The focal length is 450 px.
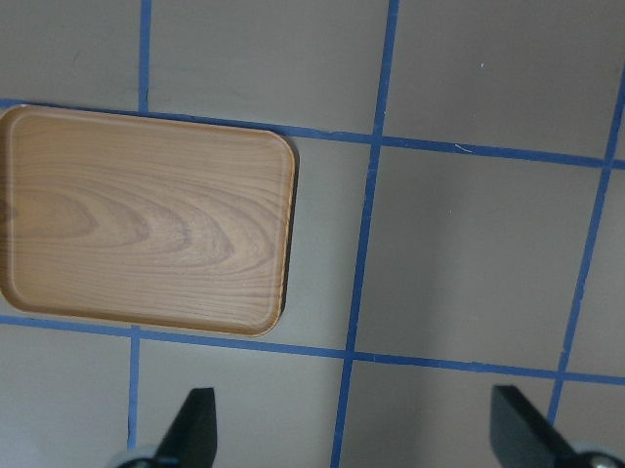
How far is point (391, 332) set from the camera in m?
0.509

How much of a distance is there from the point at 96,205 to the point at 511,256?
450 millimetres

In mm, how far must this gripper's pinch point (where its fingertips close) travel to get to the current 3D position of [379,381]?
381

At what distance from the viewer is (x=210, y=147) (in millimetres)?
472

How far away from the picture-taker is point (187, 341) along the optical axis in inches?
20.21

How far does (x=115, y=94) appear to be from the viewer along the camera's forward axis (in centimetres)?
46.5

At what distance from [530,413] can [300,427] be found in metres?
0.450

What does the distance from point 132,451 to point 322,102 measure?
0.462 meters

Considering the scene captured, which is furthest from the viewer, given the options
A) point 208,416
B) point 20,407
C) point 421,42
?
point 20,407

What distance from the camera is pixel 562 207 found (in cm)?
48.1

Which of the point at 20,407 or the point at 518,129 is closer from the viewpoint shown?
the point at 518,129

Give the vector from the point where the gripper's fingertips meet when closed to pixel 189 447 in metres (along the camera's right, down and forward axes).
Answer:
(-0.045, -0.002, -0.041)

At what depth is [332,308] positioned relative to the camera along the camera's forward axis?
0.505m

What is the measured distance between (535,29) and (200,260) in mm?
418

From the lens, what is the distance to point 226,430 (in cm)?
53.4

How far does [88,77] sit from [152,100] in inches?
2.72

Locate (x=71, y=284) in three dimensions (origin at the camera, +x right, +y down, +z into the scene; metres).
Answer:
(-0.269, 0.054, 0.501)

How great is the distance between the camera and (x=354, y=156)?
474mm

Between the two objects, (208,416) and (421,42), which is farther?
(421,42)

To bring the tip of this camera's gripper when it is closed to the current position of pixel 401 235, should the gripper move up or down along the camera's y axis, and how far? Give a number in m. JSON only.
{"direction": "up", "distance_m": 0.058}

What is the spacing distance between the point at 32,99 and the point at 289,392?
420mm

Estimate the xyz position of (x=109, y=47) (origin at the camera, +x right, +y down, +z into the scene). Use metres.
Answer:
(-0.207, -0.191, 0.457)

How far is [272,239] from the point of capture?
1.604 feet

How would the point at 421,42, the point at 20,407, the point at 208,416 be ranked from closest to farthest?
1. the point at 208,416
2. the point at 421,42
3. the point at 20,407

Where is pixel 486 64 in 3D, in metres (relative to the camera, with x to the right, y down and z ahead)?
(0.173, -0.172, 0.455)

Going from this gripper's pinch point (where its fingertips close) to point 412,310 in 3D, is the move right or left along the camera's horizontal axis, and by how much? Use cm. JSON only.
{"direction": "right", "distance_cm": 9.6}
